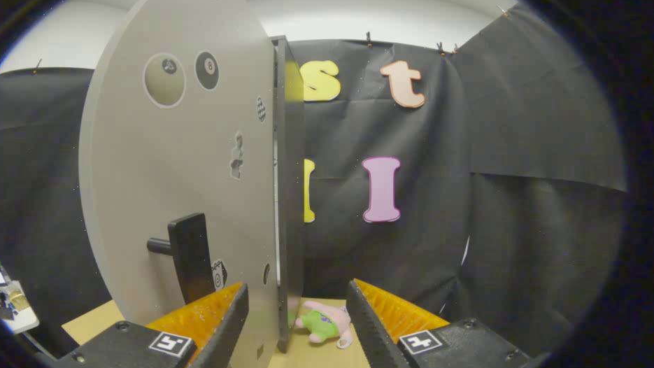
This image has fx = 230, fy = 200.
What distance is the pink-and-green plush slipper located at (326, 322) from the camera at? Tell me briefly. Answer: It's 566 mm away.
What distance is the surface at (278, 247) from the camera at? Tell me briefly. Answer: It's 442 mm away.
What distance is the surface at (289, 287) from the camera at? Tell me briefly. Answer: It's 487 mm away.
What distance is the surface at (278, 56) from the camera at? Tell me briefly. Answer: It's 408 mm away.
